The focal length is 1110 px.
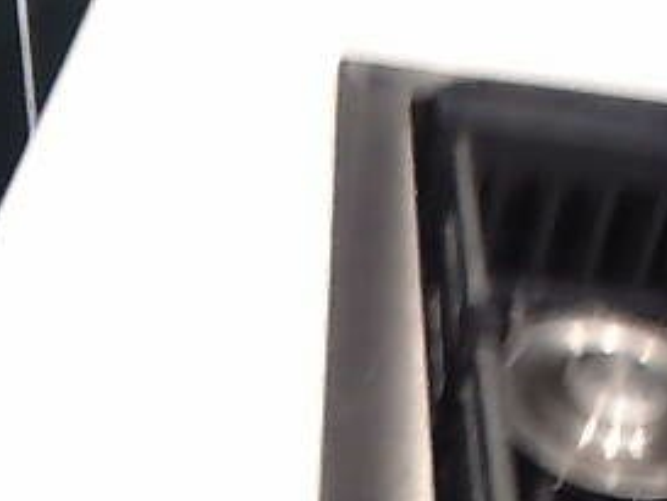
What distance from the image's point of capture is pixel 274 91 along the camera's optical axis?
0.391 meters

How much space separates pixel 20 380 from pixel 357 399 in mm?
75

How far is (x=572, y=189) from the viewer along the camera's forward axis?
38.5 centimetres

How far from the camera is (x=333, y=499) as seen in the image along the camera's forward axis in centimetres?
23.2

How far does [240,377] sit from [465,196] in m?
0.118

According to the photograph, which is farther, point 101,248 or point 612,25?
point 612,25

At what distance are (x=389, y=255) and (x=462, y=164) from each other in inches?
2.72

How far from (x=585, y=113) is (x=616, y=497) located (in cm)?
13.7

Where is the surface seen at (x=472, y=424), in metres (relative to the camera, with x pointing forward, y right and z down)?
(0.271, 0.034, 0.043)

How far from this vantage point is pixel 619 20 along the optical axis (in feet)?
1.595

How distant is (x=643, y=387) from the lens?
0.349 meters

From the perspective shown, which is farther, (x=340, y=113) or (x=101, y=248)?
(x=340, y=113)

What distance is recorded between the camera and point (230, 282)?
29.6cm

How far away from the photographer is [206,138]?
359 mm

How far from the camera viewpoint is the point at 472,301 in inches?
12.04

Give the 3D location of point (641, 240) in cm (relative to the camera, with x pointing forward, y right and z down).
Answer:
(39.7, 11.2, -0.4)

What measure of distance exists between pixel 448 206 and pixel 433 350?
0.233ft

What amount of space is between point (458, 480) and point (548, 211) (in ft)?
0.508

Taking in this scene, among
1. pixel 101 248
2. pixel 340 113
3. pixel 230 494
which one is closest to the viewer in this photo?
pixel 230 494

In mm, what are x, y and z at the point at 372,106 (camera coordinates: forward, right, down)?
(381, 13, -48)

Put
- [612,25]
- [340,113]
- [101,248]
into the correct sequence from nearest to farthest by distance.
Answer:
[101,248] < [340,113] < [612,25]

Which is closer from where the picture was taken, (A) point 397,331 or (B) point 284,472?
(B) point 284,472

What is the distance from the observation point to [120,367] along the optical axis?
26.4 centimetres
